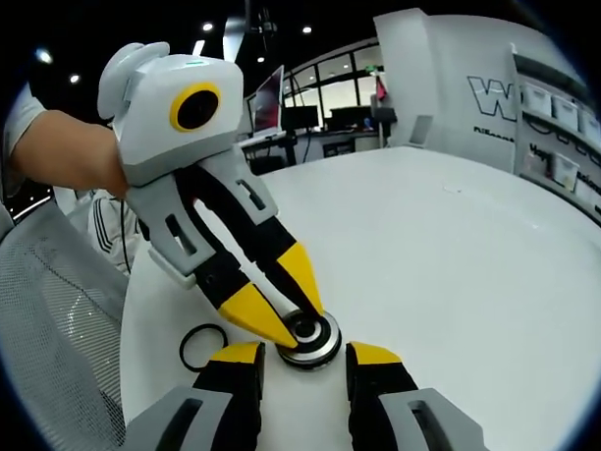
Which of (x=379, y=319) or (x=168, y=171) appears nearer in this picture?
(x=168, y=171)

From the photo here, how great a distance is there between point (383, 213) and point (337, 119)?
251.6cm

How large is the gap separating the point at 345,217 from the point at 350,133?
1877mm

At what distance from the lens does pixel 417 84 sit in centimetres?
154.2

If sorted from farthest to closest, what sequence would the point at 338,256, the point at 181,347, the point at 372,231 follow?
the point at 372,231 > the point at 338,256 > the point at 181,347

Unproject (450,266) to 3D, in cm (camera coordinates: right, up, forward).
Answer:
(15.3, -3.9, 16.9)

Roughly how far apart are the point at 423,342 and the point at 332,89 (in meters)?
3.939

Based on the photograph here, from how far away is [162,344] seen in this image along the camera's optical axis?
5.07 inches

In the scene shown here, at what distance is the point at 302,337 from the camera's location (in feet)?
0.368

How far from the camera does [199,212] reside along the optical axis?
1.319 feet

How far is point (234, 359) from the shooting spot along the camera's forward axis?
80 millimetres

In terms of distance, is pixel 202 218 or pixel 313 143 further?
pixel 313 143

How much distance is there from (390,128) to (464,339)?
239.1cm

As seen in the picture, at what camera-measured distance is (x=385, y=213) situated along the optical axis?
0.943 ft

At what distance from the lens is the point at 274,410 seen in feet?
0.280

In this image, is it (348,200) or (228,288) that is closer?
(228,288)

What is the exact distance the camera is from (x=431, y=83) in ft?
4.636

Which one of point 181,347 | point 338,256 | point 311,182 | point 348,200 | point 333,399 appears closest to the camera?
point 333,399

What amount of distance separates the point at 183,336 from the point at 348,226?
0.227 m

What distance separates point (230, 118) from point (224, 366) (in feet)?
0.414

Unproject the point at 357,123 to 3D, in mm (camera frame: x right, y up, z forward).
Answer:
(695, 1272, 2282)

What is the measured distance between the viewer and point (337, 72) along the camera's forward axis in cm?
286.6

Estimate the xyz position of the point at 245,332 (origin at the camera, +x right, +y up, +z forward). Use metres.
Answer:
(-0.044, -0.082, 0.141)
